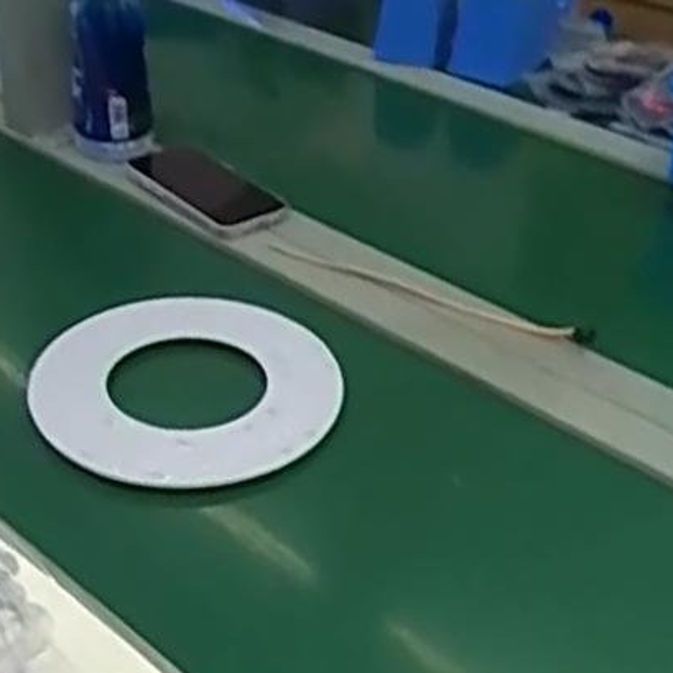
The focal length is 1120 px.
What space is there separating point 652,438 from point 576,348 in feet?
0.337

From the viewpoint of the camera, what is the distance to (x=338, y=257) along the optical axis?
0.864 m

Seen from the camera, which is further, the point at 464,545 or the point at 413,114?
the point at 413,114

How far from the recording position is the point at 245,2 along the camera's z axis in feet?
4.421

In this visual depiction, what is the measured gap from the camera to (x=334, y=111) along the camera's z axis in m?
1.387

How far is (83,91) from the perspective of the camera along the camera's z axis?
0.961 metres

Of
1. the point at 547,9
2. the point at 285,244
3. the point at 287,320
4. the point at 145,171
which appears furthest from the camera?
the point at 547,9

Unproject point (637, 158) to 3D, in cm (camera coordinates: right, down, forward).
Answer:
(29.6, -17.5, 111.0)

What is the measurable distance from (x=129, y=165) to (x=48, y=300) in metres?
0.225

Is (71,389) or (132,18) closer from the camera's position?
(71,389)

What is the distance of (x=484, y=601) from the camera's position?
0.737m

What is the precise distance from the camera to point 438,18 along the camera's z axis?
3.922ft

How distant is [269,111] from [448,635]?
83.0cm

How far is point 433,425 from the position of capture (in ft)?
2.239

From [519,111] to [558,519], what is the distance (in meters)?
0.585

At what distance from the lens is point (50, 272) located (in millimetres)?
1105

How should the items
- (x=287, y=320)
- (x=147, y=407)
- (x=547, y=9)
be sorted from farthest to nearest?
(x=547, y=9)
(x=287, y=320)
(x=147, y=407)

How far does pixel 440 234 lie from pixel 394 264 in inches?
27.89

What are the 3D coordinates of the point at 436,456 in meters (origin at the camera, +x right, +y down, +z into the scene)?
(0.062, 0.074, 0.688)

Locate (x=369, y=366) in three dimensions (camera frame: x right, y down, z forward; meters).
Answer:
(0.021, 0.019, 0.731)

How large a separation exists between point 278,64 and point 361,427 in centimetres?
72.9

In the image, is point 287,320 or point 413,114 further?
point 413,114

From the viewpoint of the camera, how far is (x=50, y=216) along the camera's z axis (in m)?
1.014
